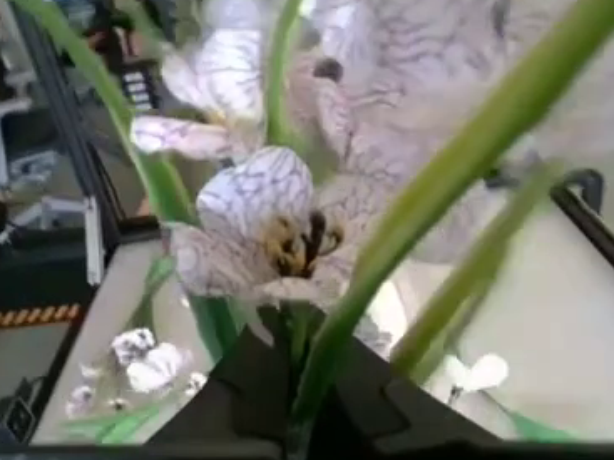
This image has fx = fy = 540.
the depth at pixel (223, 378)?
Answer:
~7.3 cm
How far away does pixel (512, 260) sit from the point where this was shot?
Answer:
~76.2 cm
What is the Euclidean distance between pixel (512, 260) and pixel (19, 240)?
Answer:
~87.5 cm
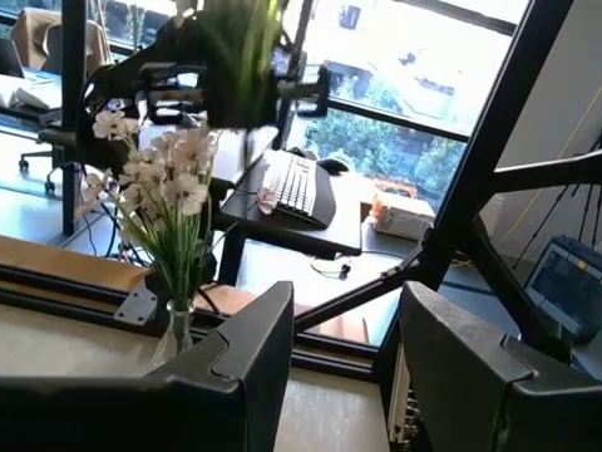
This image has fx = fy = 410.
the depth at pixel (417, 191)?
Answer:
~335.8 cm
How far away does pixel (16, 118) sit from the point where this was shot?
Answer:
~163.3 cm
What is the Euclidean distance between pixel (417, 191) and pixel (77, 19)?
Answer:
~287.9 cm
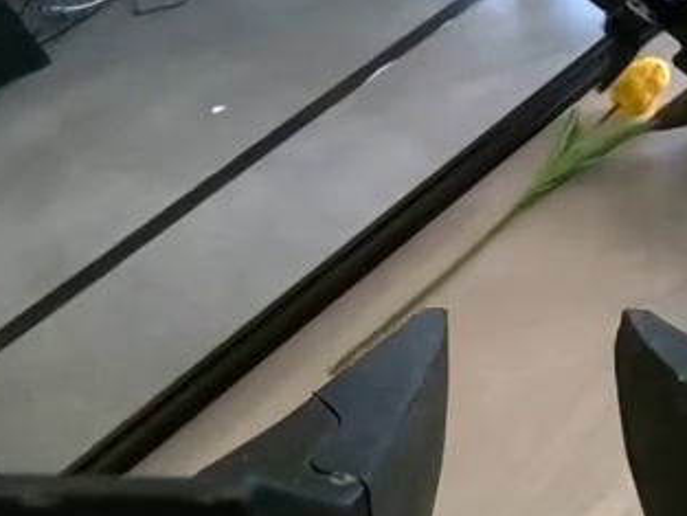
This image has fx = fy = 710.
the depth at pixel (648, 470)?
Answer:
~8.7 cm
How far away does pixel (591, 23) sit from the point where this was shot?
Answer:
~189.6 cm
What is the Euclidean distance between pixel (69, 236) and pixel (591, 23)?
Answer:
~153.0 cm
